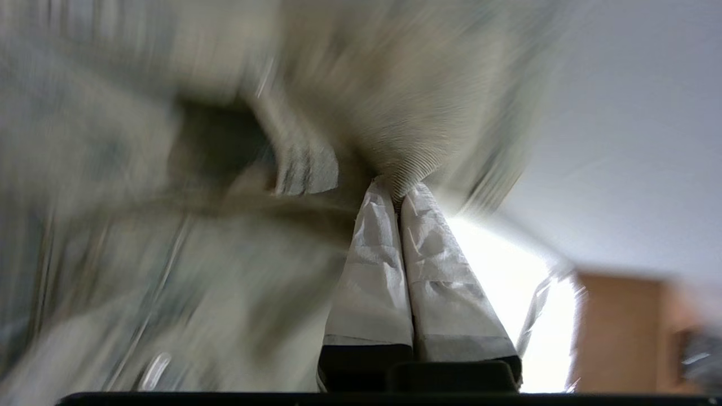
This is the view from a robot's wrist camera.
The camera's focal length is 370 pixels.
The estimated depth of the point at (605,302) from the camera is 59.9 cm.
